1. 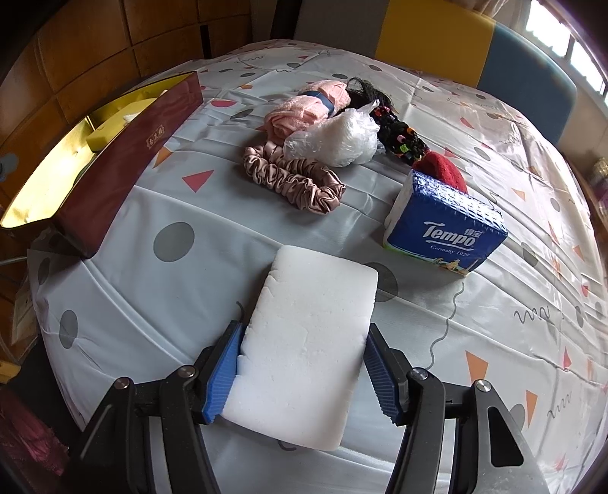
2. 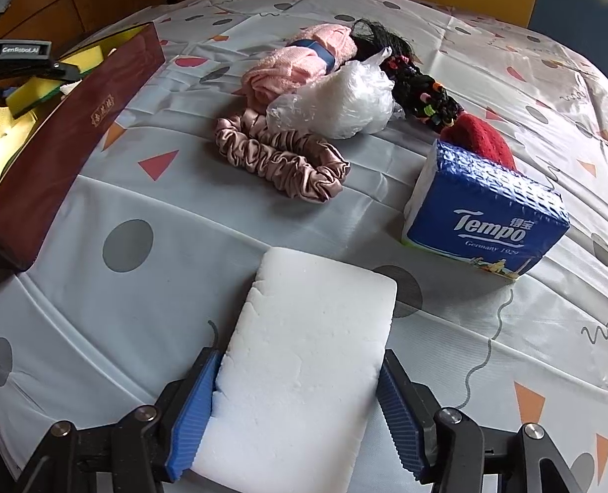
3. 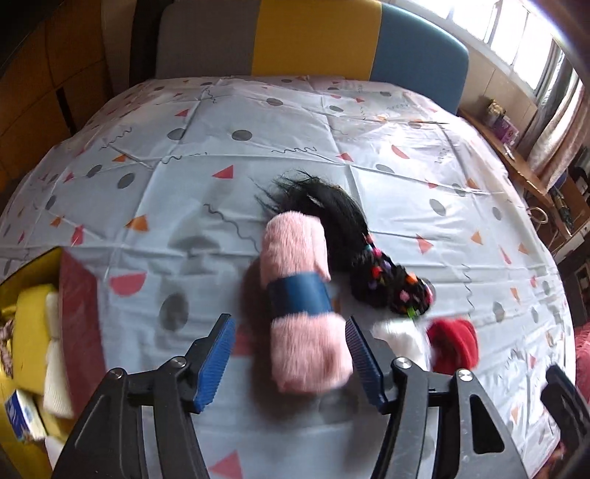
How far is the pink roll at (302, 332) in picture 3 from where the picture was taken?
124 mm from the camera.

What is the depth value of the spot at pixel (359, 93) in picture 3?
About 450 mm.

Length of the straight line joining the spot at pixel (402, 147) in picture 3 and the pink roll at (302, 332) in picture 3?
369 mm or so.

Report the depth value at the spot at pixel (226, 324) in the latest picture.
Somewhere near 105 mm.

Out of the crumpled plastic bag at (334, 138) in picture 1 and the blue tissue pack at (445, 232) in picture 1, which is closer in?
Pretty sure it's the blue tissue pack.

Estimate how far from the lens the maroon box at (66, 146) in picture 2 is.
Around 157 mm.

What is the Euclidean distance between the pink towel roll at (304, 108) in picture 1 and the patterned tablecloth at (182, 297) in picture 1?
Just about 165 mm.

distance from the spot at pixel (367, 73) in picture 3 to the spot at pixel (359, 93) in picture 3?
It's about 190 mm.

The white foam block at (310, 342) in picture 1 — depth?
Close to 102 mm.

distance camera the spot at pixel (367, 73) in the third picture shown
Maybe 513 mm.

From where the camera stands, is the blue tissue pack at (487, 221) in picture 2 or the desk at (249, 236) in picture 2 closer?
I'd say the blue tissue pack.

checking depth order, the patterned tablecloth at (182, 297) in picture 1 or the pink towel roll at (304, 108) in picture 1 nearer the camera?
The nearer one is the patterned tablecloth.

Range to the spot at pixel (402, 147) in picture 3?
About 332 mm.

